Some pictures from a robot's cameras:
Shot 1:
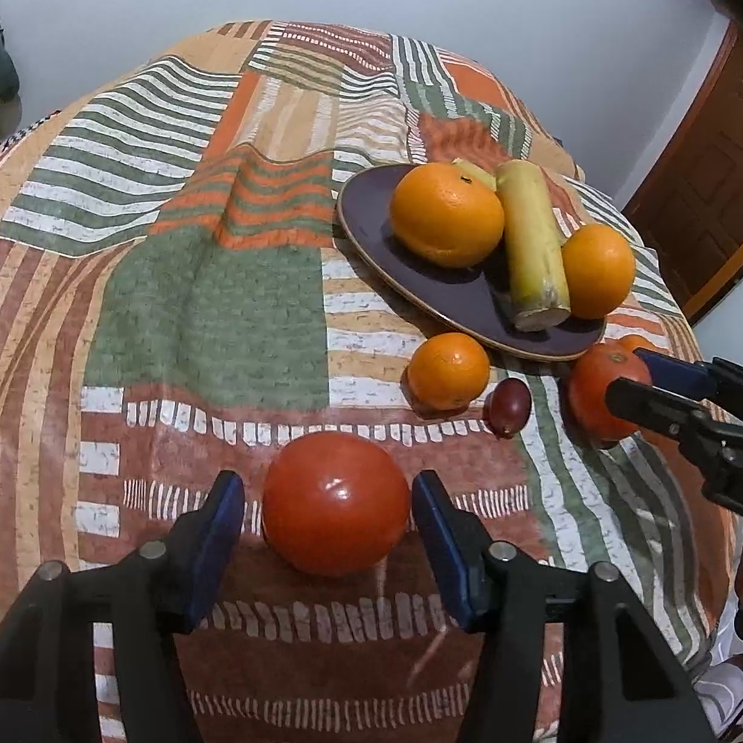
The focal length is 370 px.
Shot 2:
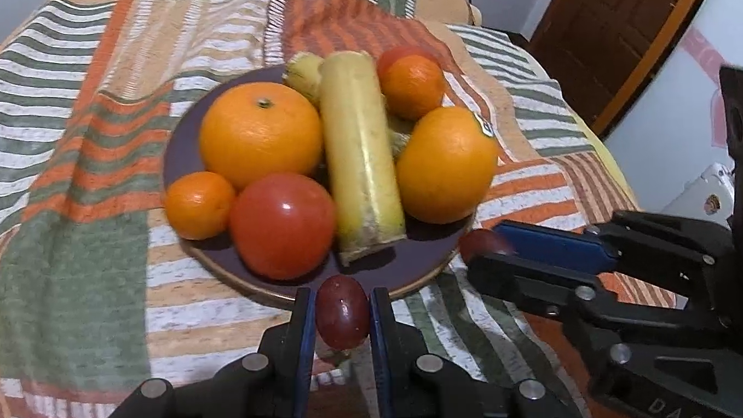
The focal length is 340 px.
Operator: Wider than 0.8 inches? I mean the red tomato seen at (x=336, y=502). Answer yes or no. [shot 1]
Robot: Yes.
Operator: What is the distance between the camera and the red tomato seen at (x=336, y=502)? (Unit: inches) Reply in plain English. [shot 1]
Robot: It's 4 inches away.
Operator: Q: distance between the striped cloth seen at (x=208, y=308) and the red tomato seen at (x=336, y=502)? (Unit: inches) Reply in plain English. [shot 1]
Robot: Approximately 4 inches.
